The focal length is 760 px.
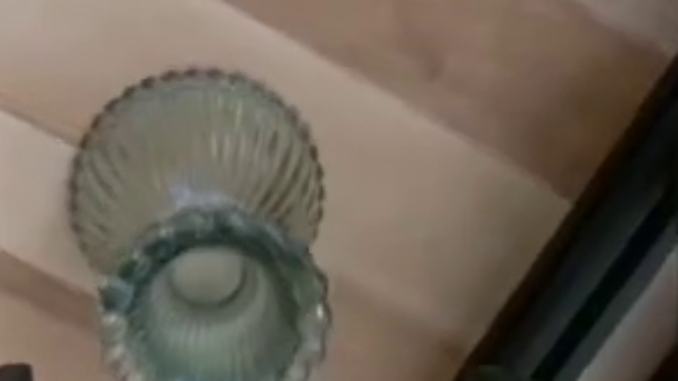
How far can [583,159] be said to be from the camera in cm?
21.8

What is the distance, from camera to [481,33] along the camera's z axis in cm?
20.6

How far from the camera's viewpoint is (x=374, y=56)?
202 millimetres

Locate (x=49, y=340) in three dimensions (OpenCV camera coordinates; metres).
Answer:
(-0.081, 0.042, 0.200)

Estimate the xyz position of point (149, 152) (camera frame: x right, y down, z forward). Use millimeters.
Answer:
(-48, -10, 189)

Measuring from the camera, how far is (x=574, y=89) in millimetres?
214

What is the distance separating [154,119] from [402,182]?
0.068 m

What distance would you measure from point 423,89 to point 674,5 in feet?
0.213

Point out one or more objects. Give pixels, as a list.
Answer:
- clear-greenish candle stick holder (200, 240)

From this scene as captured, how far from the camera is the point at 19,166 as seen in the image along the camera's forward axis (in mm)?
190

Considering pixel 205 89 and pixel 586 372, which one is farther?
pixel 586 372

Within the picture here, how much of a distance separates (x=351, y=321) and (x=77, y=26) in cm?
10.9

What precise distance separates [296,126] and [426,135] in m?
0.034

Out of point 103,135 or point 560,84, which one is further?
point 560,84

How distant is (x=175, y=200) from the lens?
191mm

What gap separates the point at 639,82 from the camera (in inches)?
8.52

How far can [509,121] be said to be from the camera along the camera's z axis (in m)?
0.212
